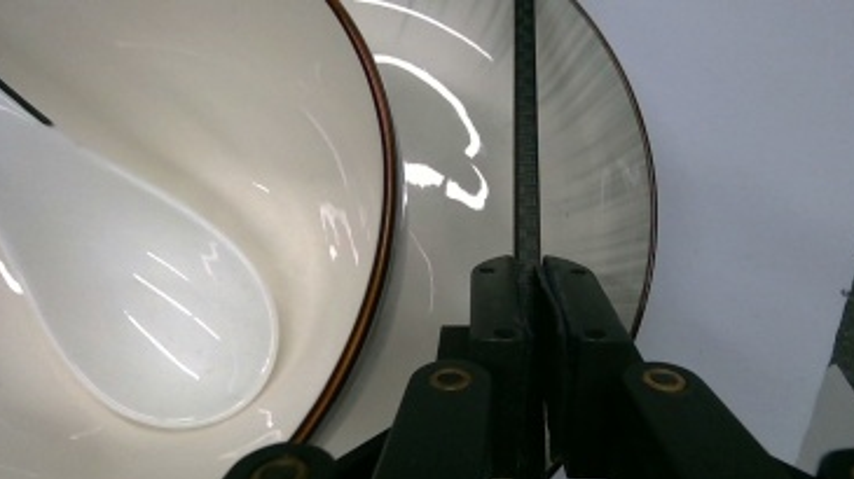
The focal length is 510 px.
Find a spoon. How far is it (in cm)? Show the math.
Location: (132, 316)
Edge pixels: (57, 343), (155, 189)
Size in pixels = √((155 − 57)² + (343 − 189)²) = 183 px
Physical size ≈ 3.9 cm
Distance = focal length × physical size / size in pixels = 510 × 3.9 / 183 = 10.9 cm
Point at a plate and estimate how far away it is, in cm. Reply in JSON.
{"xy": [597, 176], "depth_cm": 13.4}
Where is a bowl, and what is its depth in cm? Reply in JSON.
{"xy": [202, 153], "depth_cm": 12.3}
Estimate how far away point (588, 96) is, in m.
0.13
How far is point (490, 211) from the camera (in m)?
0.14
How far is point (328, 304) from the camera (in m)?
0.12
